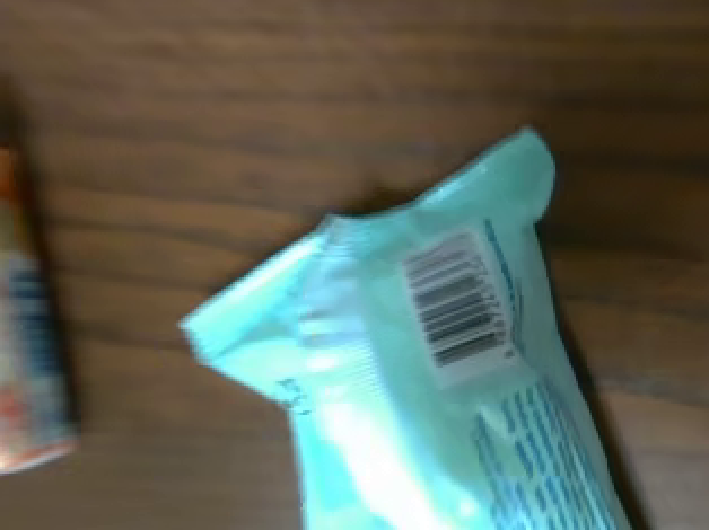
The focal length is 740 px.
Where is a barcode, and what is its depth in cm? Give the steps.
Location: (450, 278)
Edge pixels: (436, 246), (480, 369)
Size in the image = √((480 - 436)² + (369 - 246)²) = 131 px
Actual size ≈ 2.7 cm
Depth = focal length × actual size / size in the image = 740 × 2.7 / 131 = 15.3 cm
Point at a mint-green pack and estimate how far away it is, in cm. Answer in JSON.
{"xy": [384, 330], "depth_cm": 14.6}
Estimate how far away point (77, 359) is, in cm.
17.6
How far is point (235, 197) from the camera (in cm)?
16.6
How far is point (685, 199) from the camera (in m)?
0.151
